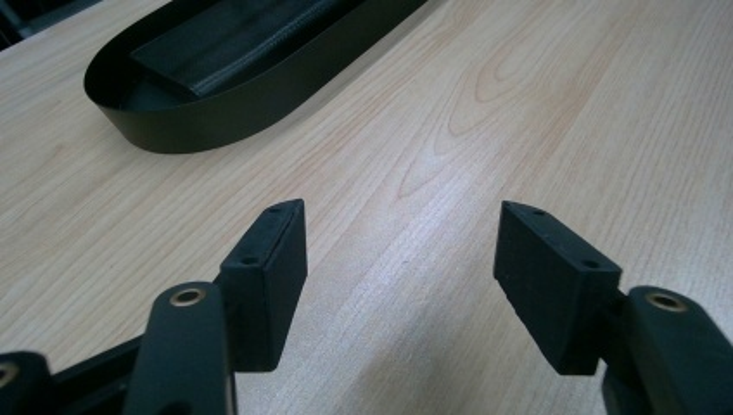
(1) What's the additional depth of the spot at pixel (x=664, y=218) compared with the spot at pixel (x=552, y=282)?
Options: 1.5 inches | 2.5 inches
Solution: 2.5 inches
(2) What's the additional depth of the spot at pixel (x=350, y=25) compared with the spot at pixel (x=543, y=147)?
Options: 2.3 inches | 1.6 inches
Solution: 2.3 inches
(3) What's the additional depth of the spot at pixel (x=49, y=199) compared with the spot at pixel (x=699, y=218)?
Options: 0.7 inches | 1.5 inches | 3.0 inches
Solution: 3.0 inches
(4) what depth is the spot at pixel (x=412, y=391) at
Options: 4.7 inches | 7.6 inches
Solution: 4.7 inches
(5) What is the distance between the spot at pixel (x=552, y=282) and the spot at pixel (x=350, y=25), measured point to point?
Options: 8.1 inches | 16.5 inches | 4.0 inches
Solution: 8.1 inches
